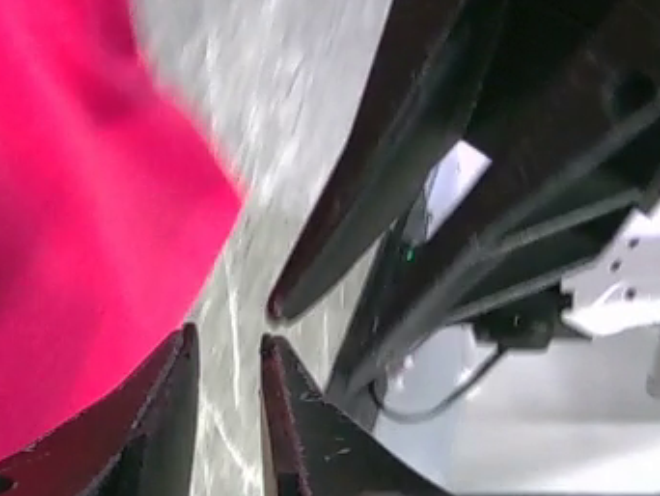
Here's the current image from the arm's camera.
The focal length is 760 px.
- So how far is the surface at column 302, row 433 from the surface at column 213, row 469?
- 27.2 cm
- the camera and the surface at column 645, row 74 more than 10 cm apart?
- yes
- In terms of distance to the camera, which is greater: the surface at column 213, row 469 or the surface at column 126, row 444?
- the surface at column 213, row 469
- distance camera the surface at column 20, row 155
- 17.9 cm
- Determine whether the surface at column 302, row 433 is positioned farther from the camera than the surface at column 506, row 452.
- no
